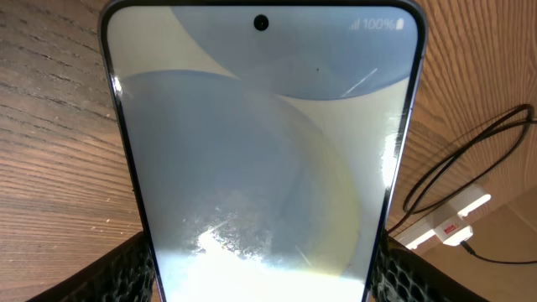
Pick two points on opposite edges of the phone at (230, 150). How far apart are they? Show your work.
Physical size: about 7.2 cm
Opposite edges: (125, 150), (401, 150)
Size in pixels = 401 - 125 = 276 px
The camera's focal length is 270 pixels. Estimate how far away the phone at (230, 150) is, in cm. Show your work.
Distance = focal length * physical size / size in pixels = 270 * 7.2 / 276 = 7.0 cm
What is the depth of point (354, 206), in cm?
7.8
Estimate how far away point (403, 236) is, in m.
0.505
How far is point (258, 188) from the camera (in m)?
0.076
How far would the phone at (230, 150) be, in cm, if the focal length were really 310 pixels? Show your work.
Distance = focal length * physical size / size in pixels = 310 * 7.2 / 276 = 8.1 cm
